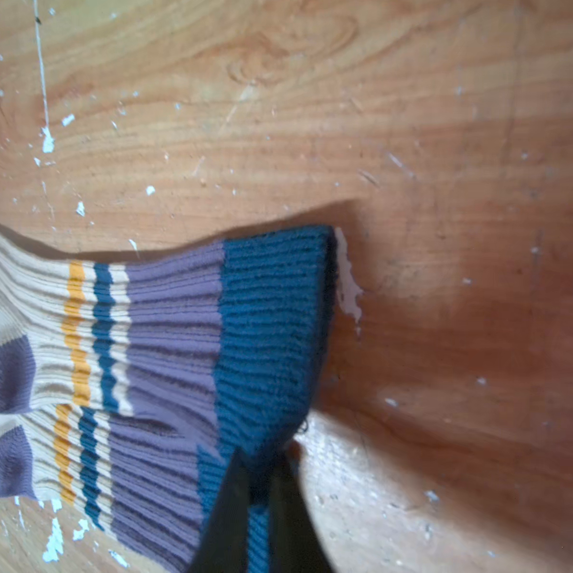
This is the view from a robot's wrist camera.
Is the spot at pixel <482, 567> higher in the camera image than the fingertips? no
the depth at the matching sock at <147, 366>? 5.5 inches
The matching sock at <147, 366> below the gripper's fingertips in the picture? no
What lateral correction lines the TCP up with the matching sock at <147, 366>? 2.0 inches left
